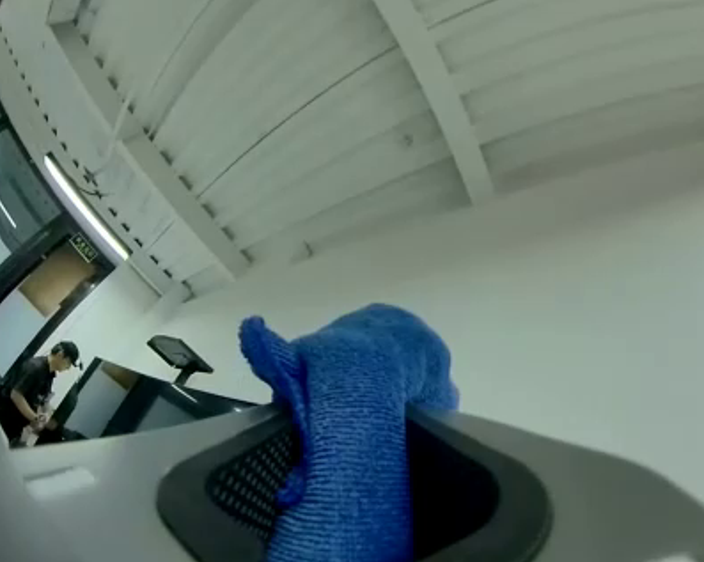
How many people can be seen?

One person

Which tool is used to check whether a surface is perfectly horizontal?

A spirit level

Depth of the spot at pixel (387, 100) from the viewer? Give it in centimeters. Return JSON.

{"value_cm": 101.3}

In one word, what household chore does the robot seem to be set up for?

Cleaning

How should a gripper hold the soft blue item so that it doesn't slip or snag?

Pinch a thick, bunched part of it firmly and lift it slowly clear of any edges.

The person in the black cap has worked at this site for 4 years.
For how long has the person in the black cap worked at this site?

They have worked there for 4 years.

